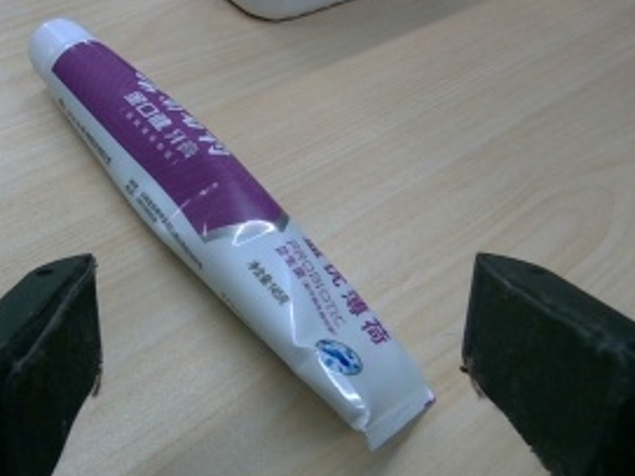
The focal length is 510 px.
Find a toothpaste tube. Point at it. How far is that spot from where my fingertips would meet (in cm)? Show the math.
Where the fingertips would meet: pixel (287, 280), depth ≈ 11.4 cm
Toothpaste tube: pixel (197, 195), depth ≈ 16.1 cm
Forward = object depth − fingertip depth = 16.1 − 11.4 = 4.7 cm
Right of the fingertips ≈ -2.4 cm
Down from the fingertips ≈ -2.3 cm
Distance = √(forward² + right² + down²) = √(4.7² + (-2.4)² + (-2.3)²) = 5.8 cm
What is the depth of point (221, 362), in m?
0.153
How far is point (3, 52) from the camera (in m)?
0.235
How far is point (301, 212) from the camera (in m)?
0.191
